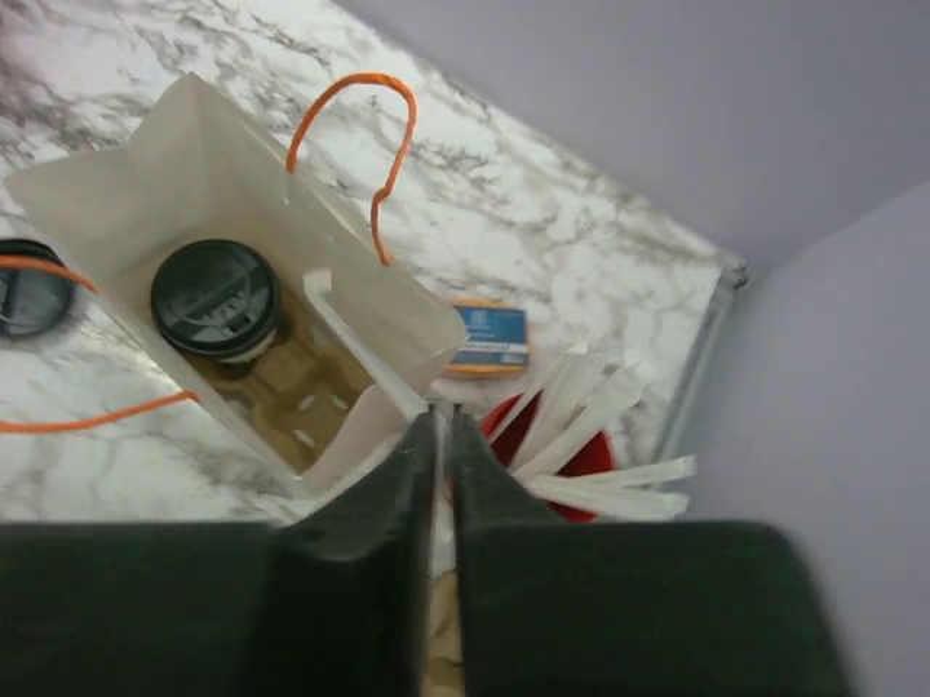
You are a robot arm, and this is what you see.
Please say whether the paper bag at (198,173) lies to the right of the robot's hand.
no

From the fingertips, how far forward (along the gripper axis) is the paper bag at (198,173)?
roughly 23.6 cm

